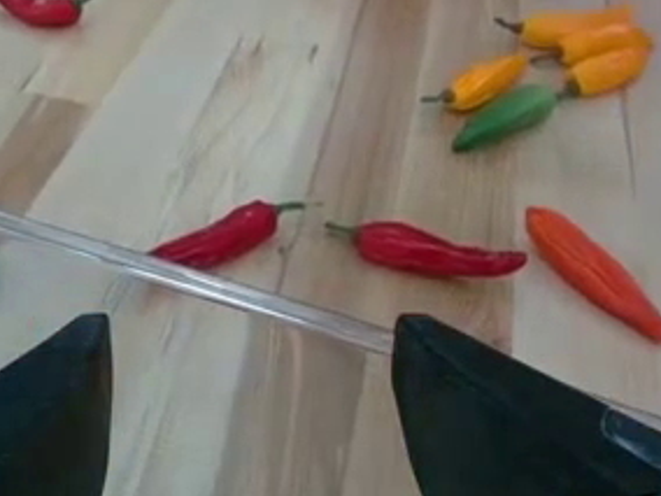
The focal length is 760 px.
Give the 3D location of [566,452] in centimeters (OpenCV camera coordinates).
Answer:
(2.0, 1.8, 7.2)

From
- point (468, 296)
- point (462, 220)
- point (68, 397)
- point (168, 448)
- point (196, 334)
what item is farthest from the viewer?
point (462, 220)

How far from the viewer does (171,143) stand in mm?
305

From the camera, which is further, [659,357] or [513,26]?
[513,26]

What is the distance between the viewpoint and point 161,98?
12.78 inches

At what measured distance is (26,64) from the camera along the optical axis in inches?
13.08

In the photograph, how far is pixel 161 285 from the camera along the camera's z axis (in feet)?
0.824

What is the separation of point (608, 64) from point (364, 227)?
0.517ft

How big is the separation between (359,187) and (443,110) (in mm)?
67

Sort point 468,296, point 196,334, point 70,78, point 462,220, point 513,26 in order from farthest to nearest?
point 513,26
point 70,78
point 462,220
point 468,296
point 196,334

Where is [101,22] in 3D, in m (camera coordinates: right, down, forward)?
(-0.115, -0.114, 0.363)

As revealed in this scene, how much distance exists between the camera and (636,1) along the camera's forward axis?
430mm

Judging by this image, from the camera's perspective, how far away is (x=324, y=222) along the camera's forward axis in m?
0.284

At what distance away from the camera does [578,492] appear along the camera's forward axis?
0.231 feet

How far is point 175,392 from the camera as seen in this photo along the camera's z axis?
0.224 meters

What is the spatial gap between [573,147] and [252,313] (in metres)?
0.162

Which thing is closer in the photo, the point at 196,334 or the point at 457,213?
the point at 196,334

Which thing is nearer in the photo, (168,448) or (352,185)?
(168,448)

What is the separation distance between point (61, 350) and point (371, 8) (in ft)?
1.126

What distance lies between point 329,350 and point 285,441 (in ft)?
0.116

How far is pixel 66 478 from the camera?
7.8 cm

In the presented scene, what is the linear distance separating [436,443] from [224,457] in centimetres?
12.8

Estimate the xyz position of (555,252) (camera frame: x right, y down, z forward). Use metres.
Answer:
(0.075, 0.001, 0.277)
